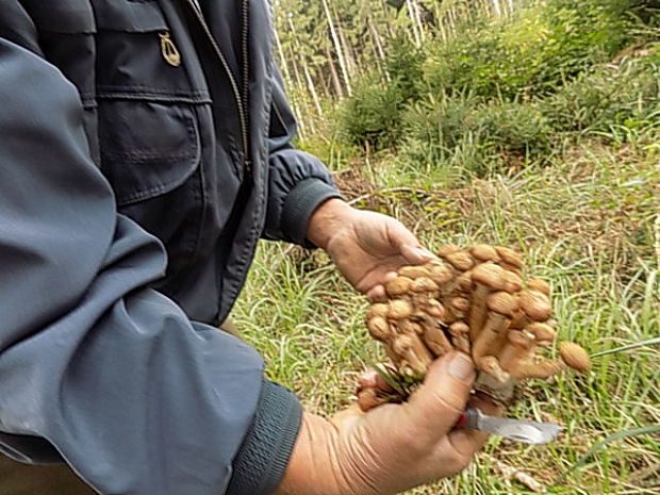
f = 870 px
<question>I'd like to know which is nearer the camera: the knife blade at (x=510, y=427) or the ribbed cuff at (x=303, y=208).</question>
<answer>The knife blade.</answer>
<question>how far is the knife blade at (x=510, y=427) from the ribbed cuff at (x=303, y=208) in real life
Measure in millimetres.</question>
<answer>Approx. 351 mm.</answer>
